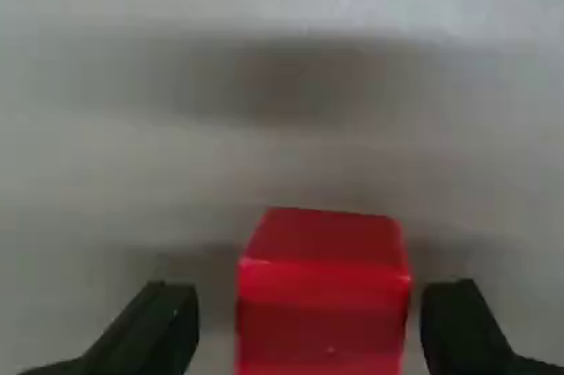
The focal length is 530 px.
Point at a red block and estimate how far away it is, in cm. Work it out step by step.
Pixel: (325, 281)
Opposite edges: (238, 305), (405, 320)
Span in pixels = √((405 - 238)² + (320 - 305)²) = 168 px
True span ≈ 4.6 cm
Distance = focal length × true span / span in pixels = 530 × 4.6 / 168 = 14.5 cm
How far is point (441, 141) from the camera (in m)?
0.185
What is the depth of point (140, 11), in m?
0.177
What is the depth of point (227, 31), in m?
0.178
